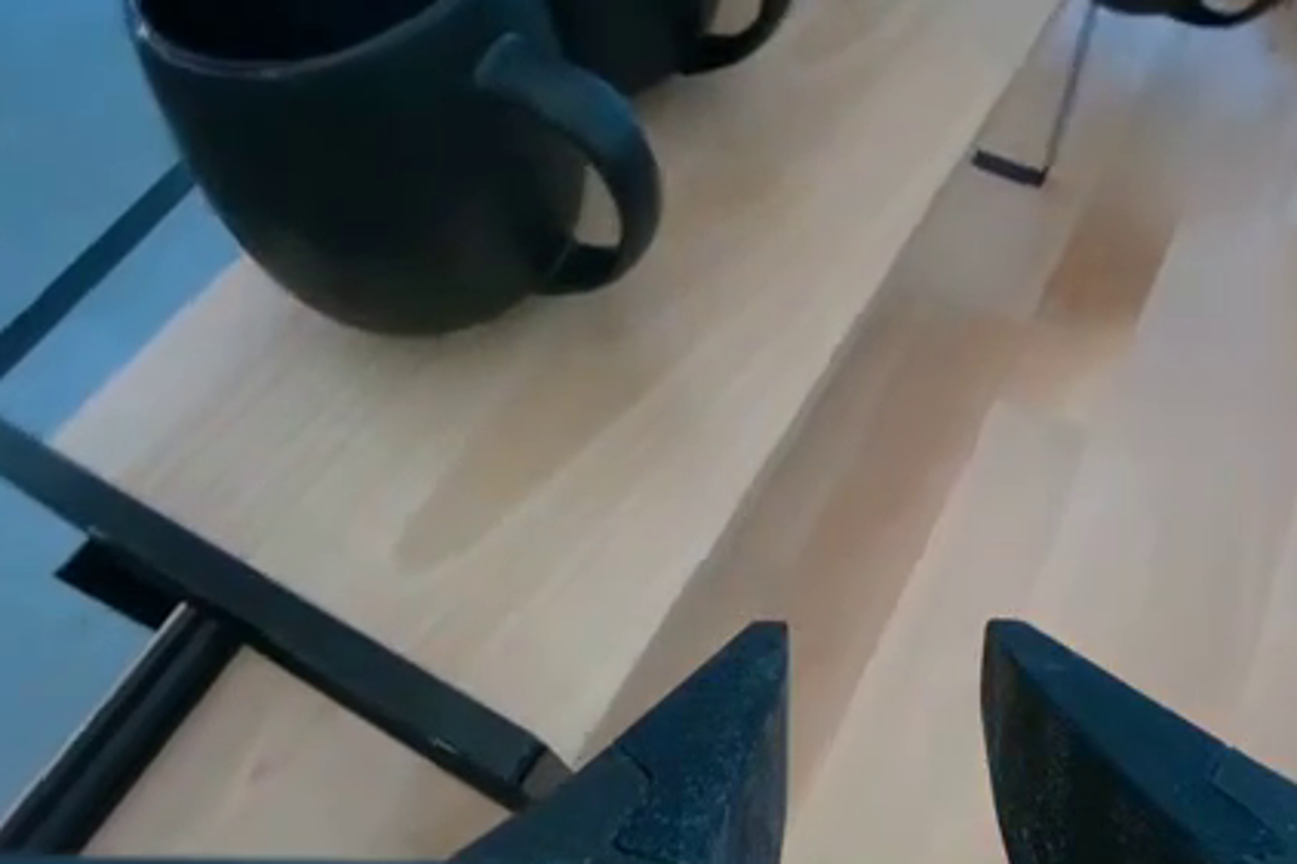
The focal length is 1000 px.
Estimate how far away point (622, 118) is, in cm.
22.5
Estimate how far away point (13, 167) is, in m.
1.684
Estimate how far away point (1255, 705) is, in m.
0.398
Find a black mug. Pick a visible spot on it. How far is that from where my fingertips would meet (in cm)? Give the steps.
Where the fingertips would meet: at (881, 657), depth ≈ 11.0 cm
Black mug: at (382, 109), depth ≈ 21.8 cm
Ahead = object depth - fingertip depth = 21.8 - 11.0 = 10.8 cm
Right of the fingertips ≈ -10.0 cm
Down from the fingertips ≈ -10.1 cm
Distance = √(ahead² + right² + down²) = √(10.8² + (-10.0)² + (-10.1)²) = 17.9 cm
